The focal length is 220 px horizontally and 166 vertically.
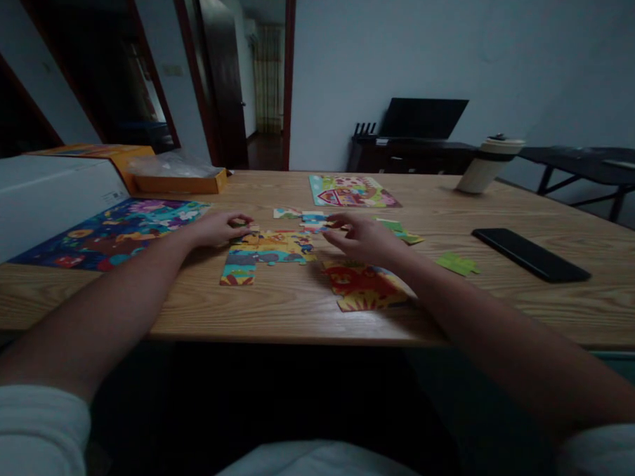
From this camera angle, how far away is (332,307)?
308 millimetres

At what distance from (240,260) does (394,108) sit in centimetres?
279.4

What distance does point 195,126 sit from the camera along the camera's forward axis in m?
2.128

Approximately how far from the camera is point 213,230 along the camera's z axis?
13.30 inches

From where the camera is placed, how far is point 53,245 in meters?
0.342

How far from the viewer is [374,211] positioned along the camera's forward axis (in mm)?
582

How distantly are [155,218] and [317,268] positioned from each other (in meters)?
0.391

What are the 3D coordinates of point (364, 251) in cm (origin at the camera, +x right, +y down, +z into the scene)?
(6.0, 2.3, 30.7)

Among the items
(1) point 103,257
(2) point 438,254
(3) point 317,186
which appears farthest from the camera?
(3) point 317,186

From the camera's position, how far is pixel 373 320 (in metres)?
0.300

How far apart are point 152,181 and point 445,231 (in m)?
0.745

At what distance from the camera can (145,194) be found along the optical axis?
0.570m

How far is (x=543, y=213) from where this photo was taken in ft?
2.244

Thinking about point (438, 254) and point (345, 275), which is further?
point (438, 254)

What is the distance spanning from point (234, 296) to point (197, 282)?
6.9cm

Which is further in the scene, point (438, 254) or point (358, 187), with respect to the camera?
point (358, 187)

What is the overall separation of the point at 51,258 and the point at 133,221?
0.156 m

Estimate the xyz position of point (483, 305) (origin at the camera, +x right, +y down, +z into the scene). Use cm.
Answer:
(17.7, 9.7, 27.2)

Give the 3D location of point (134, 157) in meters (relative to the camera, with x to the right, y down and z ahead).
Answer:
(-0.483, -0.283, 0.519)

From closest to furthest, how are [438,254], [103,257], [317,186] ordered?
1. [103,257]
2. [438,254]
3. [317,186]

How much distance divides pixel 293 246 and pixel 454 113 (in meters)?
2.893

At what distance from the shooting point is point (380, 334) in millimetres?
286
